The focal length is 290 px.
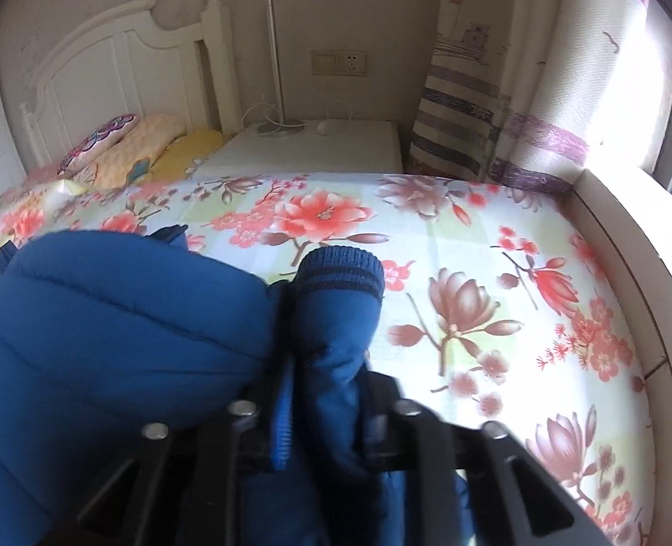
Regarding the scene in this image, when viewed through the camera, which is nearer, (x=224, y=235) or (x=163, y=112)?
(x=224, y=235)

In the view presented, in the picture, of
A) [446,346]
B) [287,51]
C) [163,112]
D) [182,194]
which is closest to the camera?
[446,346]

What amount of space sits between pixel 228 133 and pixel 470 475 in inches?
42.16

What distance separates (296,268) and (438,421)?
0.145 m

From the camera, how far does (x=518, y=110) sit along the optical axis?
21.2 centimetres

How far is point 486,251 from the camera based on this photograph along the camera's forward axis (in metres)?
0.208

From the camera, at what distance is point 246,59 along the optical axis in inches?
28.78

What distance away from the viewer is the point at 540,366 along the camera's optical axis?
14.0 cm

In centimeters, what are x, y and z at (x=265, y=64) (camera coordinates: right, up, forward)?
(-21.4, 67.0, 74.2)

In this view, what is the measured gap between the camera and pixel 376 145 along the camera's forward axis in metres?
0.697

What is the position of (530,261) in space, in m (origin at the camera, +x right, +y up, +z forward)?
(0.158, 0.011, 0.200)

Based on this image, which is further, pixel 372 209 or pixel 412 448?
pixel 372 209

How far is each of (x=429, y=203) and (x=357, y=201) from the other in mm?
65

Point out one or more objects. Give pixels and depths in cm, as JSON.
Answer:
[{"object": "patterned pillow", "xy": [99, 143], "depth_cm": 64.7}, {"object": "floral sheet", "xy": [419, 265], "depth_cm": 19.9}, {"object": "yellow cushion", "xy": [189, 150], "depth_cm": 77.3}, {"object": "switch-and-socket plate", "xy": [340, 64], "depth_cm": 72.4}]

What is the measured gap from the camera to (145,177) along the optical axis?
0.716 meters

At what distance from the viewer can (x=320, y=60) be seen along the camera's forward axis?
28.43 inches

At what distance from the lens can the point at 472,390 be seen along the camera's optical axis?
136 millimetres

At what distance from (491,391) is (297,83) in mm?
948
